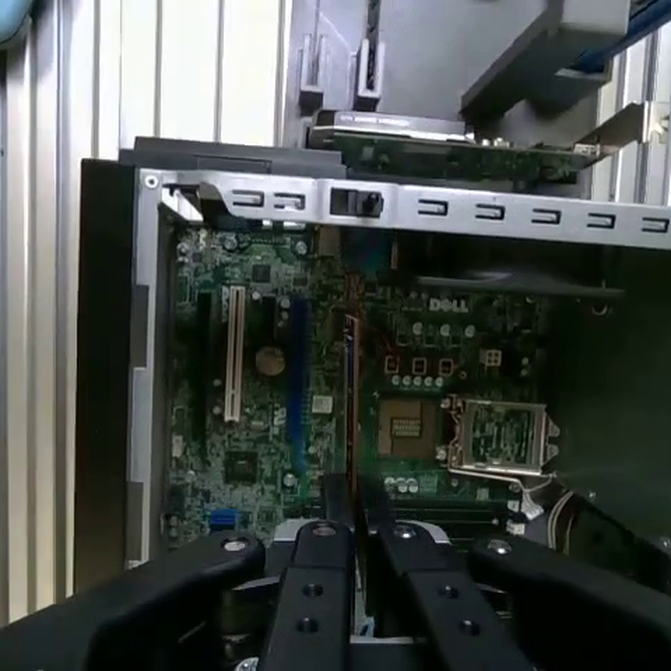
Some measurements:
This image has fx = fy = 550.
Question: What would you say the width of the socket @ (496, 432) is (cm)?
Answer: 6.5

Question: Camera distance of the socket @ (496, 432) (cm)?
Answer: 38.2

